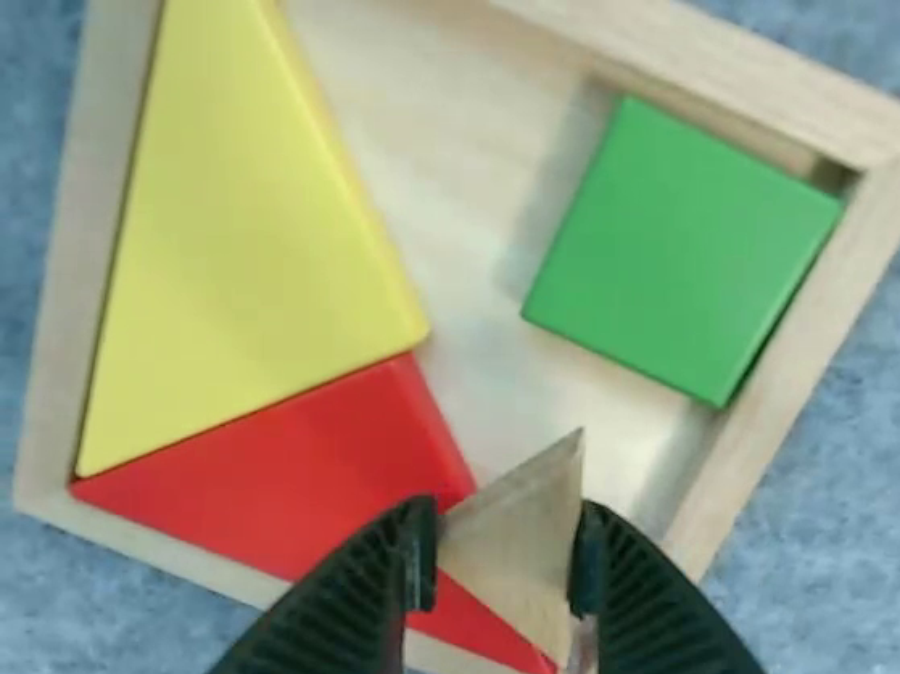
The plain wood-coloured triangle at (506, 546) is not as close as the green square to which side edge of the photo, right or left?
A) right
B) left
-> A
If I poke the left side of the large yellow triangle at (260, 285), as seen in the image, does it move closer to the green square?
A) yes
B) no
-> A
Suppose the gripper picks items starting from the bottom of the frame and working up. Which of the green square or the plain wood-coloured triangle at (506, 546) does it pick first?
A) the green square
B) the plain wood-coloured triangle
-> B
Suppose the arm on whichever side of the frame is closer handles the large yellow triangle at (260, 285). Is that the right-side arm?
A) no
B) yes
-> A
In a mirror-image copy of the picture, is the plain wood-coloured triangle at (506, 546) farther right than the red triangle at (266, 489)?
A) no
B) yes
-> A
